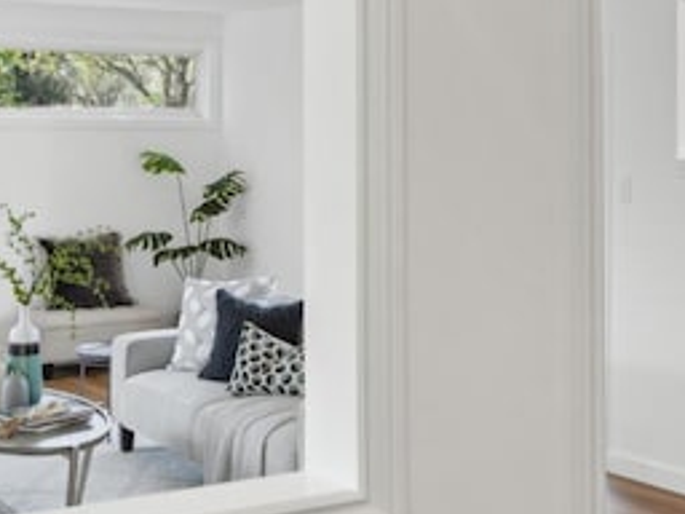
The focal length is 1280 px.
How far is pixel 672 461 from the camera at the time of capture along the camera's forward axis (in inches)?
216

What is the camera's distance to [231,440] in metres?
4.95

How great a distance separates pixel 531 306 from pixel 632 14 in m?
3.89

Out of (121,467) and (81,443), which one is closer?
(81,443)

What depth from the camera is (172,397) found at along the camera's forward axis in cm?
556

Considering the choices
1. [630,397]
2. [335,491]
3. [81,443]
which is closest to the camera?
[335,491]

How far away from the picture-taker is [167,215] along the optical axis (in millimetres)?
9372

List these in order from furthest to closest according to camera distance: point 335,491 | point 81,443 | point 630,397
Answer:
1. point 630,397
2. point 81,443
3. point 335,491

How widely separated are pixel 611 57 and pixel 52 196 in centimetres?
453

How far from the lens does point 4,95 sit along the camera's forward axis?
891 cm

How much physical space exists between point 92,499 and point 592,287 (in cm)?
382

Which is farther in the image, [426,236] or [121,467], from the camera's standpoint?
[121,467]

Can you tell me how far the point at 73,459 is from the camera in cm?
479

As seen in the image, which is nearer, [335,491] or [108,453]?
[335,491]

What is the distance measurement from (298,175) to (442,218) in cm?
678

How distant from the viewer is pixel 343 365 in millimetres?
1961

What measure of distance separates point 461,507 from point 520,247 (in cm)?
43

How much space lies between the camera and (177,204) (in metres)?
9.43

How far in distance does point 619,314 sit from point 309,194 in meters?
3.90

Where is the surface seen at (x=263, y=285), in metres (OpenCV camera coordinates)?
(-0.37, 0.14, 6.14)

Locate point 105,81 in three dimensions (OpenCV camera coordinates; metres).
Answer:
(-1.69, -1.25, 9.36)

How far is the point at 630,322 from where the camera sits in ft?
18.6

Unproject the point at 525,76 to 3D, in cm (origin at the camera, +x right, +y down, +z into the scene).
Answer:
(29, -29, 205)
